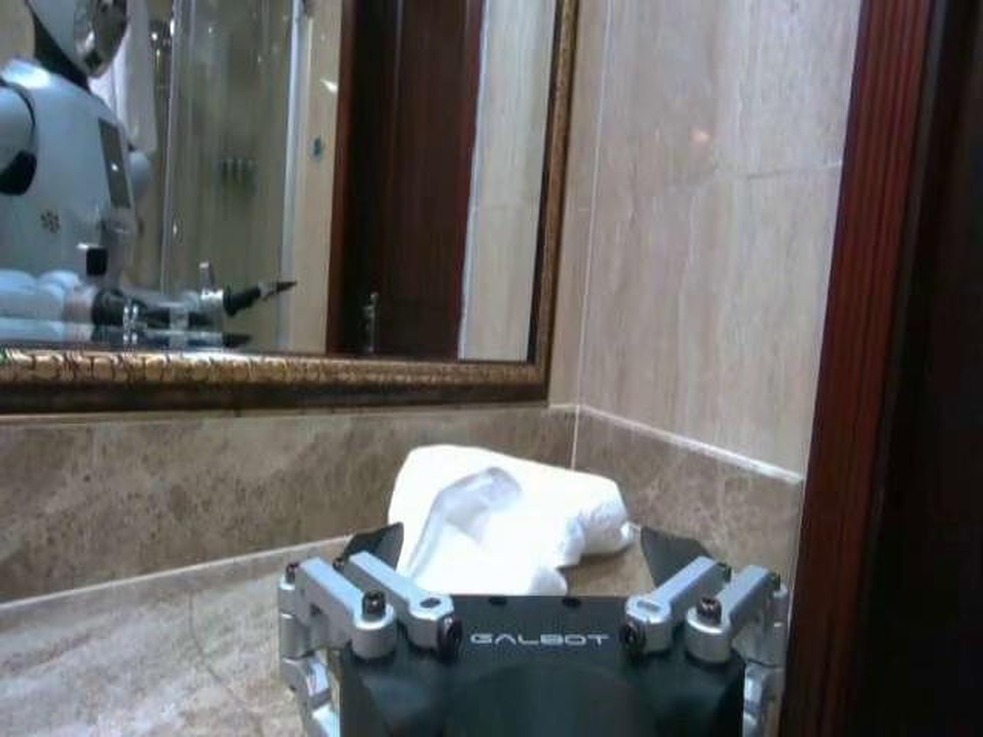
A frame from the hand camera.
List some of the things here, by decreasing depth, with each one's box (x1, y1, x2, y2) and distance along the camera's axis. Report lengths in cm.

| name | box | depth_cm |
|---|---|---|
| white towel | [91, 0, 158, 155] | 176.0 |
| dark wooden door | [329, 0, 484, 358] | 154.3 |
| dark wooden door | [782, 0, 983, 737] | 58.3 |
| white towel | [389, 445, 631, 596] | 51.3 |
| gold framed mirror | [0, 0, 579, 413] | 48.3 |

